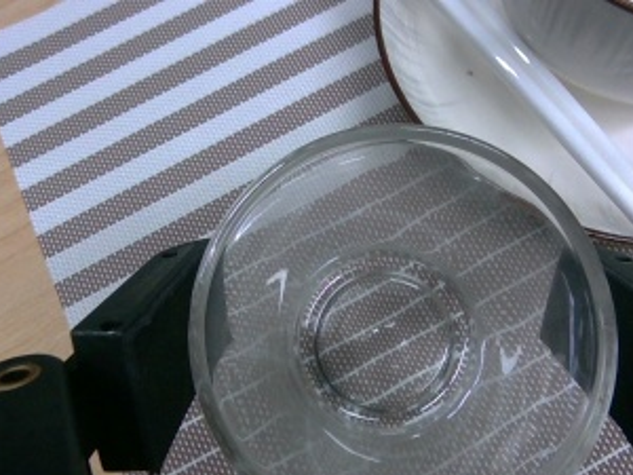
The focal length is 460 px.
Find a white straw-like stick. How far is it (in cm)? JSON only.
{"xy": [522, 70], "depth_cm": 14.2}
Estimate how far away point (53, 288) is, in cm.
18.0
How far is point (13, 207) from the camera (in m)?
0.189
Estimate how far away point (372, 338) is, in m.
0.155
